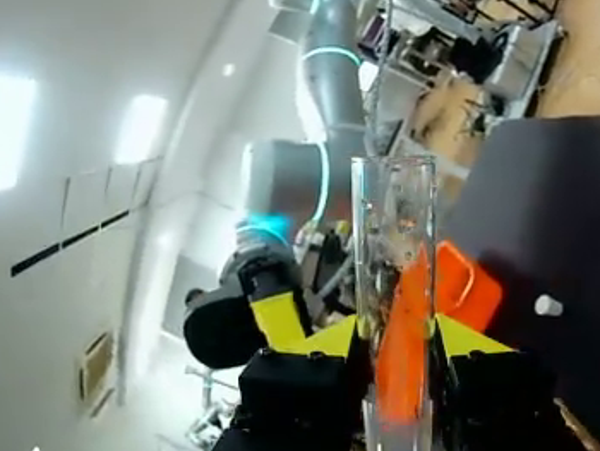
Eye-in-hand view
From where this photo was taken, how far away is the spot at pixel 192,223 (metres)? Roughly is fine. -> It's about 5.54 m away.
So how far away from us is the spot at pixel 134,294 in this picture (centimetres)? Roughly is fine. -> I'd estimate 416 cm.
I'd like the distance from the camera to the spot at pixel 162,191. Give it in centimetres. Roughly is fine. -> About 396 cm.
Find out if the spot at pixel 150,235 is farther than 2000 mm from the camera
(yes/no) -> yes
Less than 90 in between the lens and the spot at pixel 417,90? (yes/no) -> no
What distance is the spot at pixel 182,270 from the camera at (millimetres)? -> The spot at pixel 182,270 sits about 5758 mm away.
